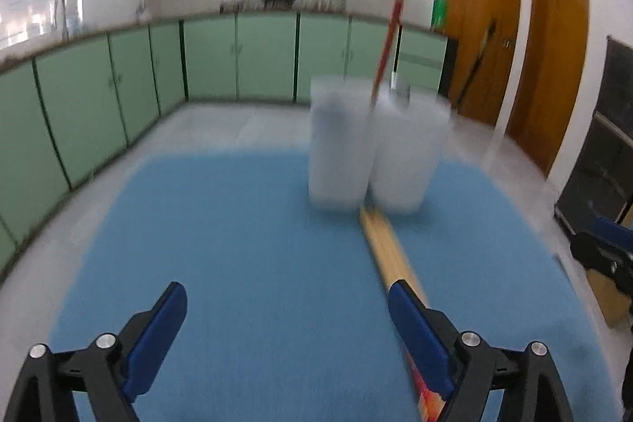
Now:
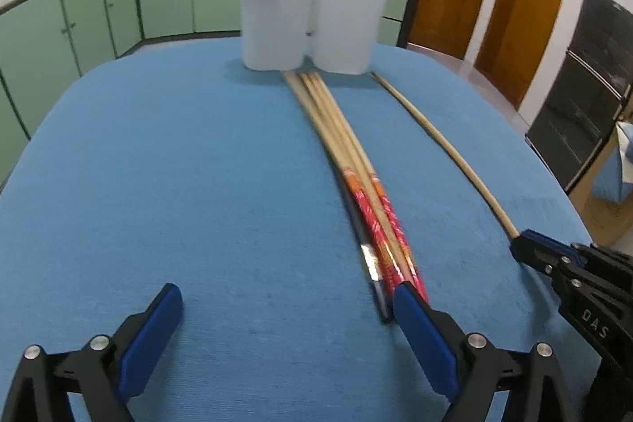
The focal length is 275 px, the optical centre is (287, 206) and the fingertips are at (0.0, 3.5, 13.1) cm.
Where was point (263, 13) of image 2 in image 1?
[333, 151]
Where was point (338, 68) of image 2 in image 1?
[397, 201]
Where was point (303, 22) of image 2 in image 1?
[369, 161]
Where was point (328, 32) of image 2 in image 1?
[391, 171]
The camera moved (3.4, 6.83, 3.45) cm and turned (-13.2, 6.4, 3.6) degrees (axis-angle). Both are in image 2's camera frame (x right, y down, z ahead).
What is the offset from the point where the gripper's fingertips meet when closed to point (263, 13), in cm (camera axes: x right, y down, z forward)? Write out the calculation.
Match in image 1: (333, 151)
Lens distortion: too large to triangulate
Depth by eye ≈ 20.8 cm
Right of the camera ≈ -2.2 cm
Down from the camera ≈ -18.0 cm
From the fingertips = (right, down, depth) - fingertips = (-2.2, -18.0, 20.8) - (0.0, 3.5, 13.1) = (-2.2, -21.5, 7.7) cm
Between the fingers? no
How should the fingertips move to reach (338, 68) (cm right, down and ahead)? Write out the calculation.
Match in image 1: (397, 201)
Lens distortion: too large to triangulate
Depth by eye ≈ 26.8 cm
Right of the camera ≈ 5.5 cm
Down from the camera ≈ -15.0 cm
From the fingertips = (right, down, depth) - fingertips = (5.5, -15.0, 26.8) - (0.0, 3.5, 13.1) = (5.5, -18.5, 13.7) cm
Between the fingers? no
